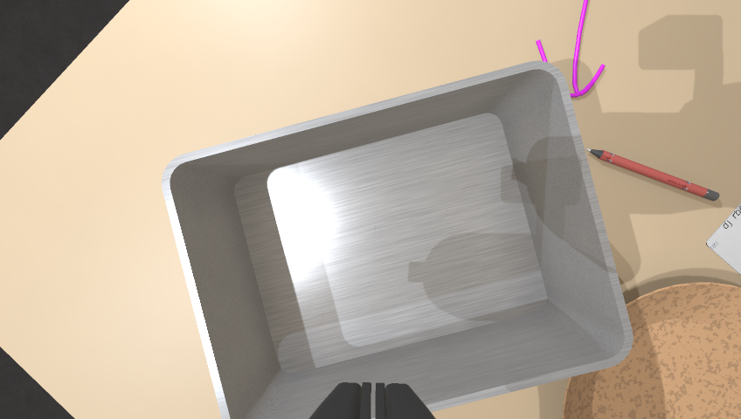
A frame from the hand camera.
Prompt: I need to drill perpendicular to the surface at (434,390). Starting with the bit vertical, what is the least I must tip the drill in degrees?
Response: 90

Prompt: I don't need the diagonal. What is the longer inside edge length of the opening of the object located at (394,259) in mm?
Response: 229

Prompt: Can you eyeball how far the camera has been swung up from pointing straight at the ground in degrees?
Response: 1

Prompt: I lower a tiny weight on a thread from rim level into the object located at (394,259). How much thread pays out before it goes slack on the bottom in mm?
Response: 98

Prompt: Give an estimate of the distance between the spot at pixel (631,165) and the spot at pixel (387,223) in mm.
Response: 203

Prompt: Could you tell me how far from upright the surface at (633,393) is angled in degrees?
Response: 90

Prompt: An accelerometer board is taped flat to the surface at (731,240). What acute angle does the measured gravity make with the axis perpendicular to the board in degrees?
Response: 0

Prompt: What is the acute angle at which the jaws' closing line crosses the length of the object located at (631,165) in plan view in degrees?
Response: 20

